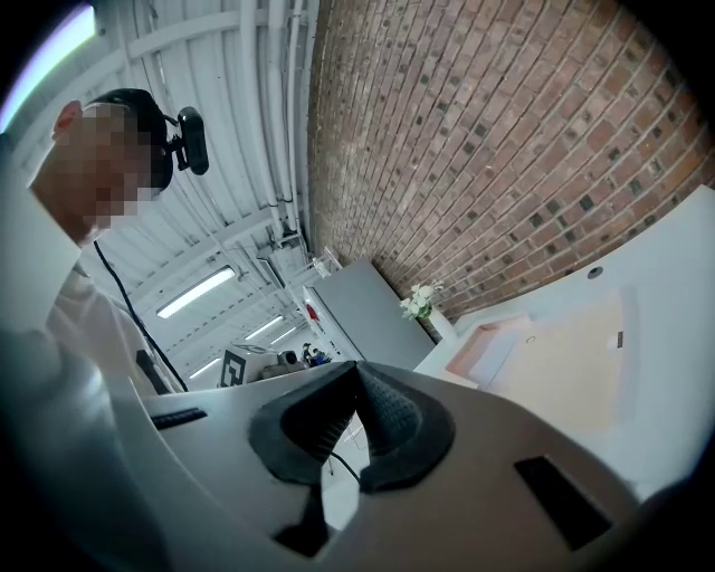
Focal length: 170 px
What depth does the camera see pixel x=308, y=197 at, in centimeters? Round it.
~182 centimetres
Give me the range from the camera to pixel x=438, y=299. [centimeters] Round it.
~104 centimetres
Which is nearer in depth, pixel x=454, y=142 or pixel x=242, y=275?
pixel x=454, y=142
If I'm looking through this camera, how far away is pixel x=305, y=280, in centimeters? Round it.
~184 centimetres
